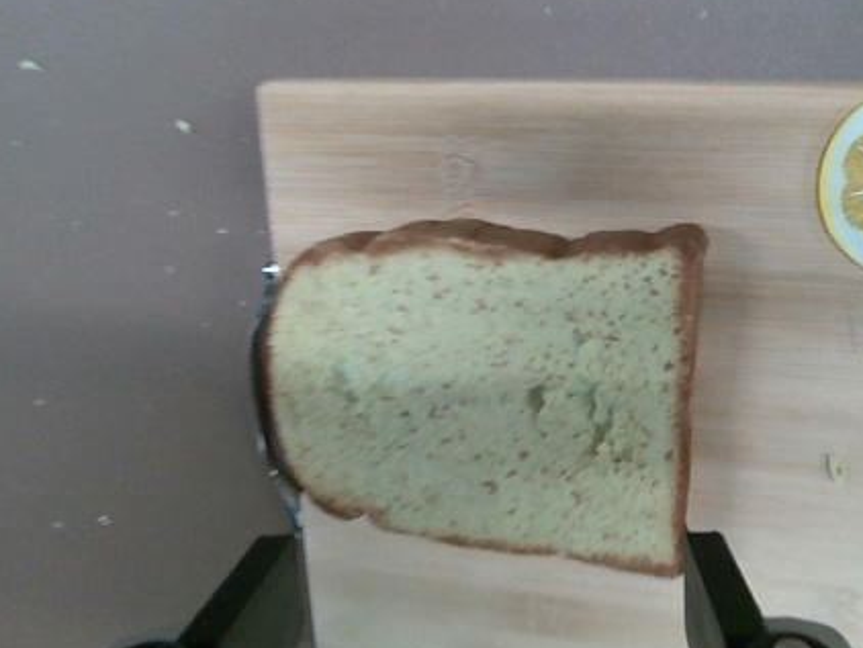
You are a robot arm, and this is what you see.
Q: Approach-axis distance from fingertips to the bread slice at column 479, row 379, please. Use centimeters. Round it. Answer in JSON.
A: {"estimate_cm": 9}
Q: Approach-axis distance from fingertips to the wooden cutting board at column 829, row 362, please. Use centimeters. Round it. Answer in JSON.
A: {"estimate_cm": 8}
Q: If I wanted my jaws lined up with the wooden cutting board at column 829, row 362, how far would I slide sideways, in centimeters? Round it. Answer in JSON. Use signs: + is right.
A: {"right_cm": 10}
